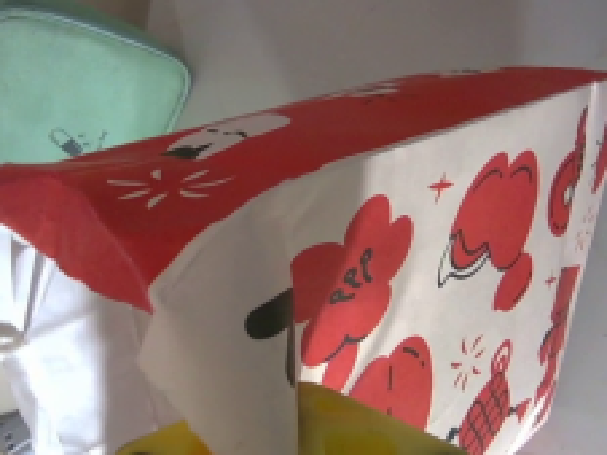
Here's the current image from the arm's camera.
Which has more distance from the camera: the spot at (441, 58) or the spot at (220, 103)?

the spot at (220, 103)

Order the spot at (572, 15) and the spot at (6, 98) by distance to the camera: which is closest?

the spot at (572, 15)

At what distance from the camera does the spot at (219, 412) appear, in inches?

about 2.5 in

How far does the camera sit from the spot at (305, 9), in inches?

about 17.7 in

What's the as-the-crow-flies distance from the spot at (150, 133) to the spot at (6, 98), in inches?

about 6.2 in

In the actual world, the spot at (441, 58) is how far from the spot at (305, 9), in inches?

about 6.2 in

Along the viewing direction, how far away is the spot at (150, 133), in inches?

about 21.7 in

